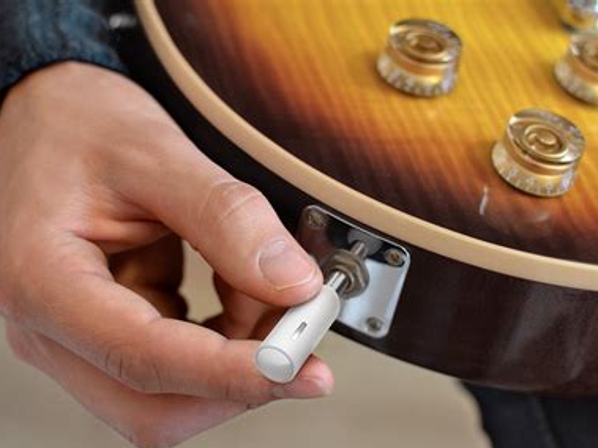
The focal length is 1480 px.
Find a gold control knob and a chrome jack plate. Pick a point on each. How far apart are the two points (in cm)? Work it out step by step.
Gold control knob: at (538, 153), depth ≈ 41.4 cm
Chrome jack plate: at (376, 262), depth ≈ 41.7 cm
Offset in the image plane ≈ 5.5 cm
Depth offset = 41.7 - 41.4 = 0.3 cm
Distance = sqrt(offset in the image plane^2 + depth offset^2) = sqrt(5.5^2 + 0.3^2) = 5.5 cm
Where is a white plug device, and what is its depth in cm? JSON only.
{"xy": [313, 317], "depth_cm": 38.0}
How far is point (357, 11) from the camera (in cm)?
47.3
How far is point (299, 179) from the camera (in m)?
0.417
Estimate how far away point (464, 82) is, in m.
0.451
